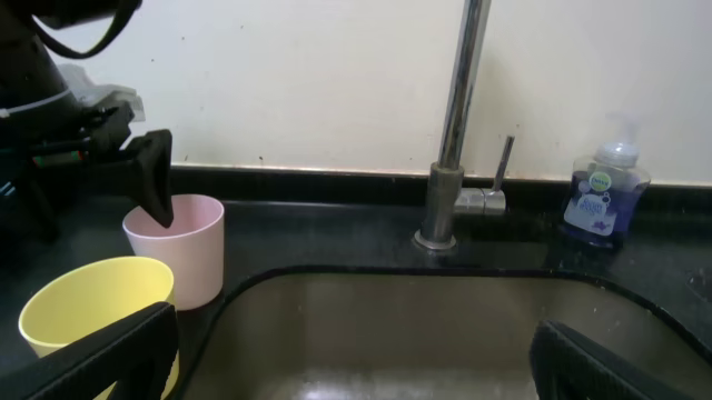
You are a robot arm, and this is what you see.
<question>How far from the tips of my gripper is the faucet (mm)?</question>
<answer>About 264 millimetres</answer>
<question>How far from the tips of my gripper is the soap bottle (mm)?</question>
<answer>About 346 millimetres</answer>
